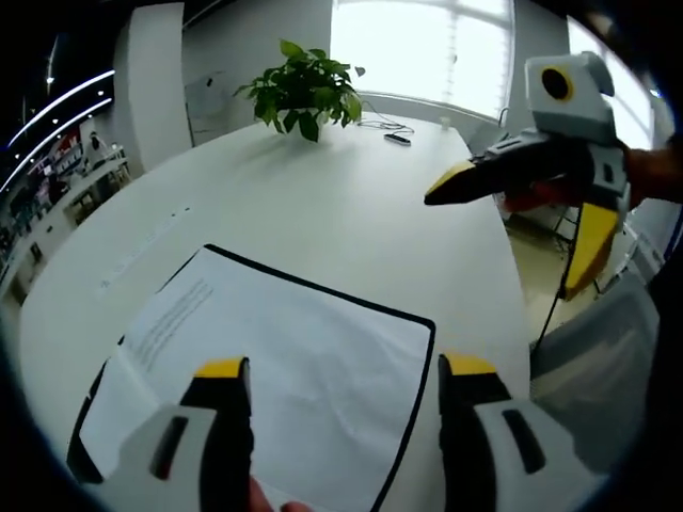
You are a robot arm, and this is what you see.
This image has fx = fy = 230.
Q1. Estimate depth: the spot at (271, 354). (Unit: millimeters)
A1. Roughly 174 mm.

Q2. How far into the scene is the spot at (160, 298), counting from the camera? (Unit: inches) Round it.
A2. The spot at (160, 298) sits about 8 in away.

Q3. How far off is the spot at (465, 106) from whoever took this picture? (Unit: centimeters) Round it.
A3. Approximately 157 cm.

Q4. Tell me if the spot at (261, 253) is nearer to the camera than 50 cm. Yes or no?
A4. Yes

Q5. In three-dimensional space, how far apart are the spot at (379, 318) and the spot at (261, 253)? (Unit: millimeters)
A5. Around 171 mm, point to point.

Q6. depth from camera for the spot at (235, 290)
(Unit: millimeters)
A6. Looks like 224 mm.

